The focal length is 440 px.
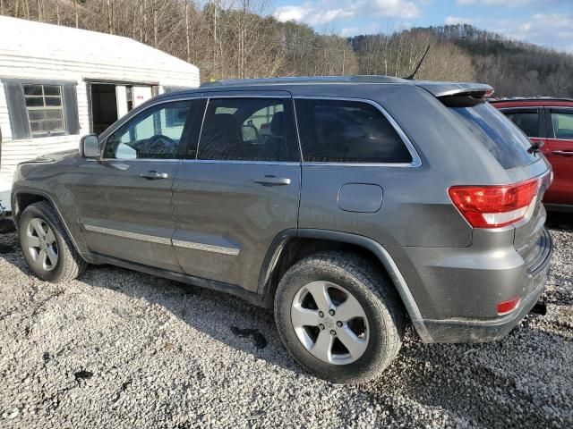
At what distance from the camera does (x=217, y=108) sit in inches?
122

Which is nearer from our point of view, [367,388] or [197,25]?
[367,388]

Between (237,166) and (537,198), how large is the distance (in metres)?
1.81

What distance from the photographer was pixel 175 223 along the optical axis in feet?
10.4

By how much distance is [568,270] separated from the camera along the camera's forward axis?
4324 millimetres

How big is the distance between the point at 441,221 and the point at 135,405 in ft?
6.59

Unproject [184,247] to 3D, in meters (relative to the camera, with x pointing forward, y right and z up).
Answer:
(3.15, -0.73, -0.24)

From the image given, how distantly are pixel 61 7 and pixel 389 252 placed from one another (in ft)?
88.1

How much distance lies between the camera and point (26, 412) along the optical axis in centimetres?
249

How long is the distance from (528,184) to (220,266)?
1.95m

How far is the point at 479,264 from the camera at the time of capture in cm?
220

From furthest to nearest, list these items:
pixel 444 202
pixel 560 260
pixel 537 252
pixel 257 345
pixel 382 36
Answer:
pixel 382 36 > pixel 560 260 > pixel 257 345 > pixel 537 252 > pixel 444 202

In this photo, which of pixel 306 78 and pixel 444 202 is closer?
pixel 444 202

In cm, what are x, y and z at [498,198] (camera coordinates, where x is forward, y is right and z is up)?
(218, 105, 8)

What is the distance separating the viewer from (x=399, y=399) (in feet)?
8.34

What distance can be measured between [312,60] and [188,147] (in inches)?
2508

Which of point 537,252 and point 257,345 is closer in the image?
point 537,252

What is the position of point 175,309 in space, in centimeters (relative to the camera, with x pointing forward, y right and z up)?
(364, -93, -79)

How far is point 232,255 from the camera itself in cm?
293

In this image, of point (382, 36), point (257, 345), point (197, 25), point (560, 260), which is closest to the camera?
point (257, 345)

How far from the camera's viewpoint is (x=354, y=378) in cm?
259

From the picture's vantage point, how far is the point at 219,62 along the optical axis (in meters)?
29.9

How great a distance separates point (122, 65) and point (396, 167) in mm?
8655
